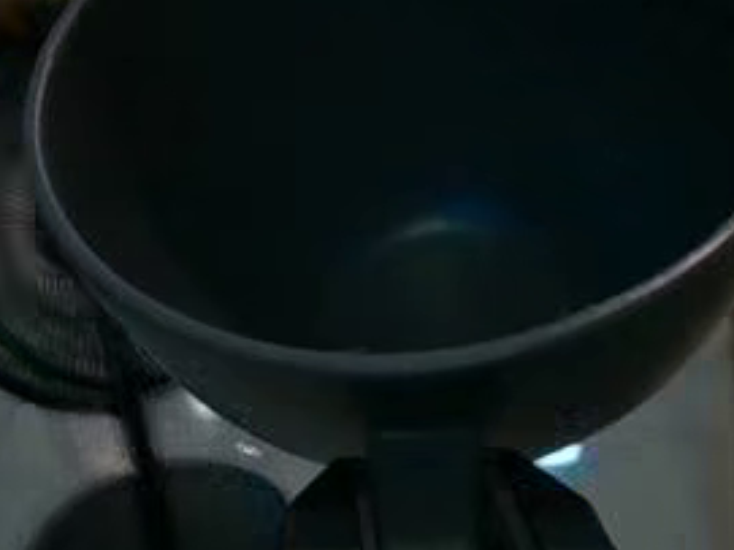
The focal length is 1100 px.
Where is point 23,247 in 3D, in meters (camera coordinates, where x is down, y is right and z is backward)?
(-0.023, -0.294, -0.926)

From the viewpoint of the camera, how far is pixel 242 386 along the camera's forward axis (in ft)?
0.36

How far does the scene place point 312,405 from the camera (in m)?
0.11

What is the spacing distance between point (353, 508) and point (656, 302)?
32 millimetres

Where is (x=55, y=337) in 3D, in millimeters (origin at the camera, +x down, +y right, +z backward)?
(53, -269, -932)

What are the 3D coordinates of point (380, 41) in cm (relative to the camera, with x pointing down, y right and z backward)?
(-3.3, 0.2, -15.8)

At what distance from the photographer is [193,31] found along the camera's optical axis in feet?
0.47

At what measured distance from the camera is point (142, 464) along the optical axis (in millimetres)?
1031

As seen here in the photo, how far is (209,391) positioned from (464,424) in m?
0.03

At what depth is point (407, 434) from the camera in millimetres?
103

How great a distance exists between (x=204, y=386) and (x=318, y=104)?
0.180ft

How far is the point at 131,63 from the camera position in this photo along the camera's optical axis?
0.458 feet

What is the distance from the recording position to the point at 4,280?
3.040ft

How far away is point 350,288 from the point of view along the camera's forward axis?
163 millimetres

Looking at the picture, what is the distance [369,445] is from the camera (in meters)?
0.10
